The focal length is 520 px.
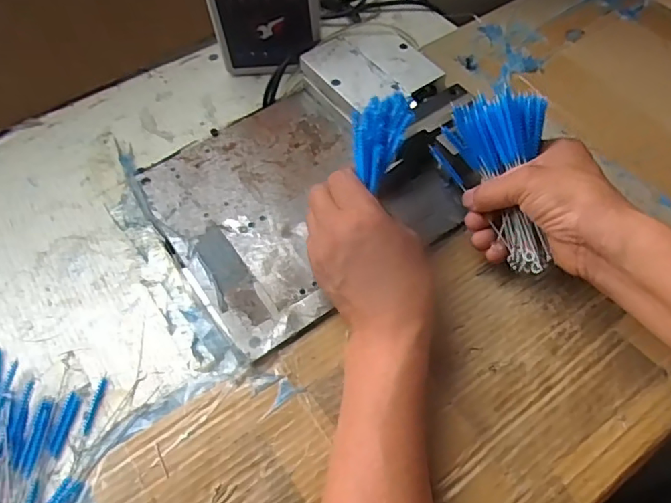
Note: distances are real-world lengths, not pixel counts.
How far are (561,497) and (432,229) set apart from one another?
0.722ft

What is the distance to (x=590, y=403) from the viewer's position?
37.3cm

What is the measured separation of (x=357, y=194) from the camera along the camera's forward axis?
0.374 meters

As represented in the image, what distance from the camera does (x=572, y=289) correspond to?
0.421 m

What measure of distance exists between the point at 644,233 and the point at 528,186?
7.6 centimetres

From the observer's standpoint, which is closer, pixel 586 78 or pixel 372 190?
pixel 372 190

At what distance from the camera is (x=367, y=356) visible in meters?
0.351

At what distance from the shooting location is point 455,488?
0.348m

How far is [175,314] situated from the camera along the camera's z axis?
1.406 feet

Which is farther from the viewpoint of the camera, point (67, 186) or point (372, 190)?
point (67, 186)

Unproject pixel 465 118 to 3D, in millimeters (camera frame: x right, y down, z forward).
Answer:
(103, -105, 410)

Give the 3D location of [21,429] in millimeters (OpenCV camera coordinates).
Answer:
(-227, 129, 376)

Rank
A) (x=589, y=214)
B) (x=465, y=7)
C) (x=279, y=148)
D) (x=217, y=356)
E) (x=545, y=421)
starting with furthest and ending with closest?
(x=465, y=7)
(x=279, y=148)
(x=217, y=356)
(x=545, y=421)
(x=589, y=214)

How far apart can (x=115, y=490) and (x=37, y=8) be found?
19.27 inches

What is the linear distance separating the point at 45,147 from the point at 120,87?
10.8 cm

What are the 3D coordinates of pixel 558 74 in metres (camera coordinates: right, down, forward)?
(0.237, -0.188, 0.552)

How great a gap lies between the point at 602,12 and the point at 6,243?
68.9 centimetres

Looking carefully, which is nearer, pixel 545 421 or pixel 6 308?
pixel 545 421

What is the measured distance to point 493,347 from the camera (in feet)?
1.297

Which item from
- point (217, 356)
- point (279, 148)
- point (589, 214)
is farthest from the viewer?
point (279, 148)

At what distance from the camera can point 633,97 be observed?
0.532 m

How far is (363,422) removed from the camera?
32.5 centimetres

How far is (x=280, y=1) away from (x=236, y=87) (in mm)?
110
